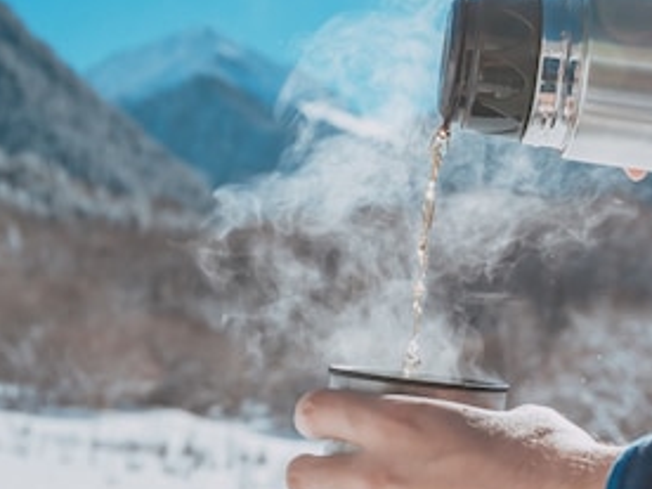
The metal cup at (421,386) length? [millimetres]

around 66mm

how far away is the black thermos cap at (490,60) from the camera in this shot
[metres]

around 0.532m

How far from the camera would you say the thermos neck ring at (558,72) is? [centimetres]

around 54.7cm

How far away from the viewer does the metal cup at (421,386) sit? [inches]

around 18.8in

